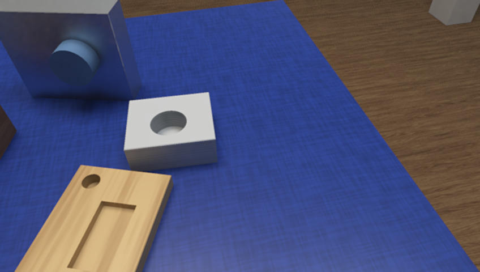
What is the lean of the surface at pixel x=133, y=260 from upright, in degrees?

90 degrees

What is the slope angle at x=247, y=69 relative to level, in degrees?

0 degrees

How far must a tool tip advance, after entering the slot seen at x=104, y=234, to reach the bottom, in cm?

0.5 centimeters

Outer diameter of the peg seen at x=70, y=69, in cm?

3.2 centimeters

